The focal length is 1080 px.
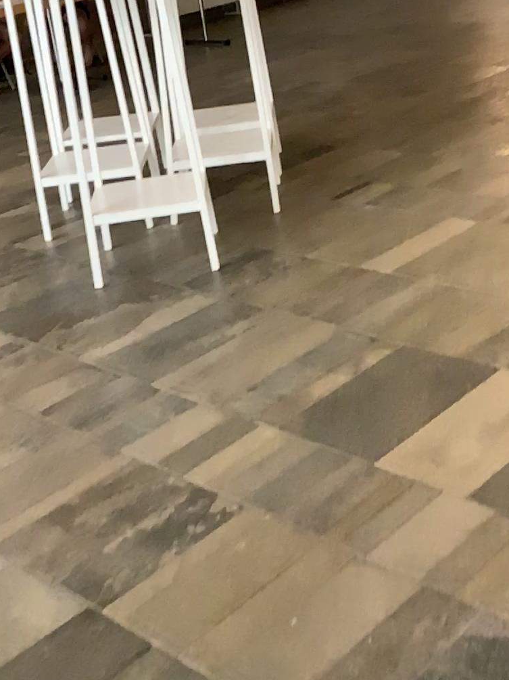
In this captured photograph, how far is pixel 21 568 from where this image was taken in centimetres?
260

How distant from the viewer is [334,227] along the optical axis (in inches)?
175

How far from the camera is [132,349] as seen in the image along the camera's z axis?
366 centimetres

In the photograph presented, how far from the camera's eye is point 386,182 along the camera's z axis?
4.88 meters

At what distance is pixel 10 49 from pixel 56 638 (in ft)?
9.62

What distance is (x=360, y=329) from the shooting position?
3551 millimetres

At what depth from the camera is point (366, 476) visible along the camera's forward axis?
9.01ft

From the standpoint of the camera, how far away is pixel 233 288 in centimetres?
402

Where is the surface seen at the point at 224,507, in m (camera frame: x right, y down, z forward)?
(-0.07, 0.41, 2.71)

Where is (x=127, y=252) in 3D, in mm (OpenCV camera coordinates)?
(-529, -363, 4514)

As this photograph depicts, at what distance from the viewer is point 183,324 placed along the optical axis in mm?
3794

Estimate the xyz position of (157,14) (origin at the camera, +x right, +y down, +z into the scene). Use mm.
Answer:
(-362, -1210, 3957)

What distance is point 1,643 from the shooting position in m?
2.35
